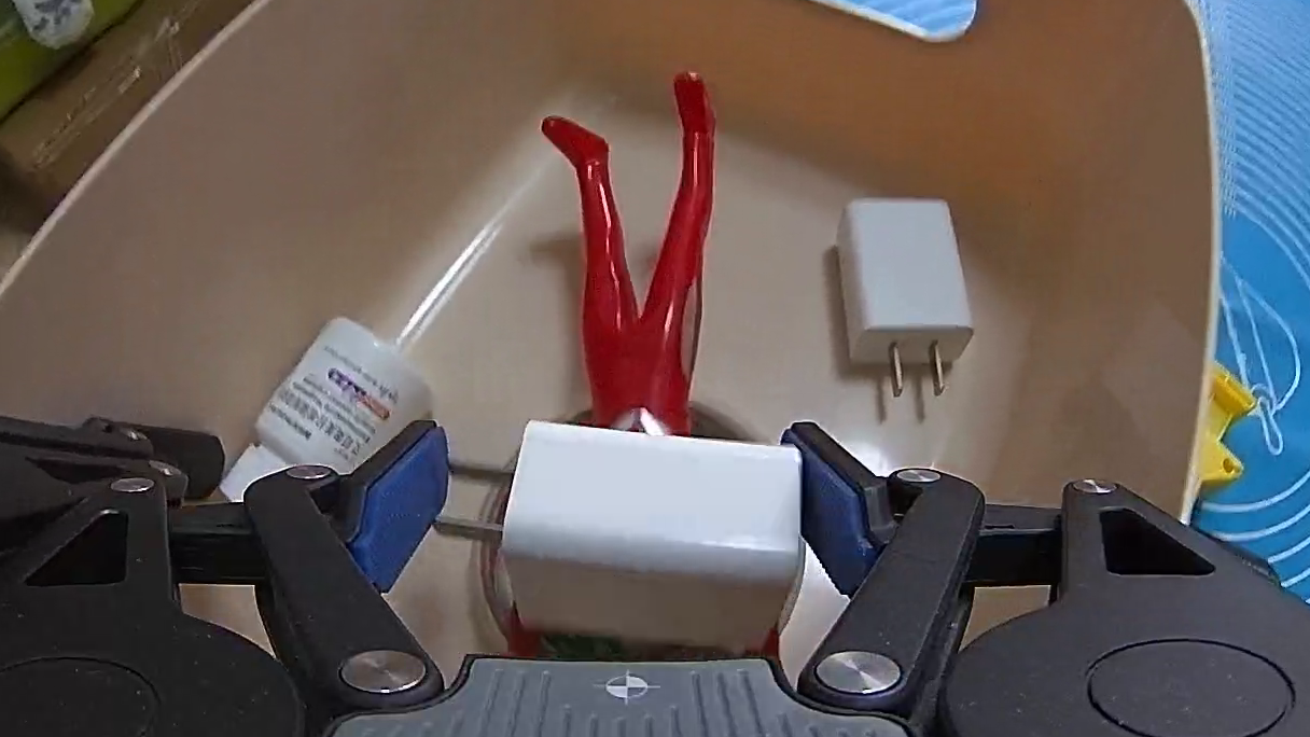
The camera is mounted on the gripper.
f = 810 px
(1) Give your best guess for how wide the white charger @ 647,519 is. (in mm) Return JSON.
Solution: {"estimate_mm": 43}
(2) Which is nearer in depth, the white charger @ 647,519 or the beige basket @ 306,35? Return JSON.
Solution: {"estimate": "white charger"}
(3) What depth does the camera see the white pill bottle @ 335,397 at? (in mm) Return JSON.
Solution: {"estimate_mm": 207}
